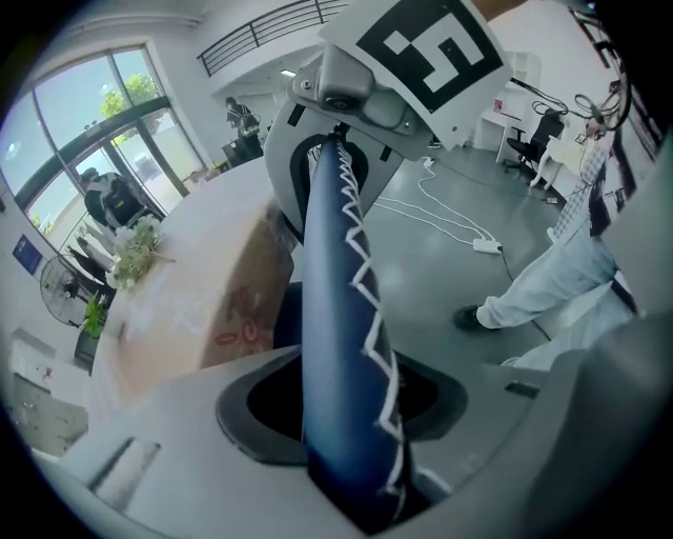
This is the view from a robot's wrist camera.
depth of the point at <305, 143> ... 96 millimeters
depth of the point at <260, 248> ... 229 millimeters
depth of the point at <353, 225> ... 86 millimeters
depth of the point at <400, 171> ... 1752 millimeters
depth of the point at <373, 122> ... 84 millimeters
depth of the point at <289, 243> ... 338 millimeters
